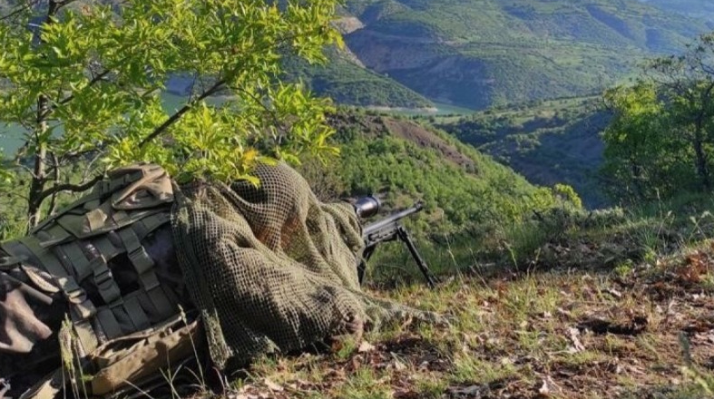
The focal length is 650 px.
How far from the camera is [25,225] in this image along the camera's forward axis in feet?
14.8

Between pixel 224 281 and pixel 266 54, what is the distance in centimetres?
132

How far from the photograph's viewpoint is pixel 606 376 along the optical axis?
2.28 meters

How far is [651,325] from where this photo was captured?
2.78m

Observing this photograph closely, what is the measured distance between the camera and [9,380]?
7.66 feet

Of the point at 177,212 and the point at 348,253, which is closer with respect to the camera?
the point at 177,212

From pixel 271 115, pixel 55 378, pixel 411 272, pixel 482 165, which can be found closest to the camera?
pixel 55 378

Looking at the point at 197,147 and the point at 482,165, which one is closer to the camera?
the point at 197,147

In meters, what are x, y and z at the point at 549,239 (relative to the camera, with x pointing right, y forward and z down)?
(1.54, 5.16, 0.32)

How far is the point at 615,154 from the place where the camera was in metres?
31.8

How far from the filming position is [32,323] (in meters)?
2.40

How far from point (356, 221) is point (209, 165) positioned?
1.06m

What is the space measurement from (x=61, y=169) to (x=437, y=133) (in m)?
70.4

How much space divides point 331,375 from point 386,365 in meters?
0.23

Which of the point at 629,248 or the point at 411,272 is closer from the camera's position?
the point at 629,248

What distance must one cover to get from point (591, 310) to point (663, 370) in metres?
0.87

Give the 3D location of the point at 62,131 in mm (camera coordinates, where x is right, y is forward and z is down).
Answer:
(-1683, 3687, -386)

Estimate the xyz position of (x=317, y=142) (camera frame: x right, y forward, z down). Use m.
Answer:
(-0.20, 3.32, -0.29)

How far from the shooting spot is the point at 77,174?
5665mm

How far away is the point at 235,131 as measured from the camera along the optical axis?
378cm

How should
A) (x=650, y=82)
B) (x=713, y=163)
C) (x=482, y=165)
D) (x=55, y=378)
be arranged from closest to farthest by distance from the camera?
(x=55, y=378), (x=713, y=163), (x=650, y=82), (x=482, y=165)

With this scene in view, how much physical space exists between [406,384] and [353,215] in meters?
1.47

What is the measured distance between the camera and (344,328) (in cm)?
291
